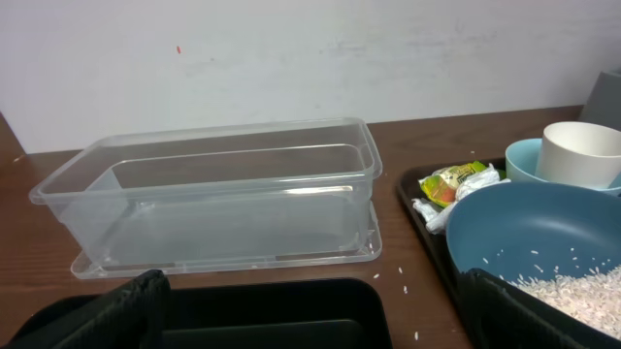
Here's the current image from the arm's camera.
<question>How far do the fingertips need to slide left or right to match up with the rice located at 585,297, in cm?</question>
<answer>22.3 cm to the right</answer>
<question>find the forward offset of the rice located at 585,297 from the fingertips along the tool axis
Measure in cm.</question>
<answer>11.5 cm</answer>
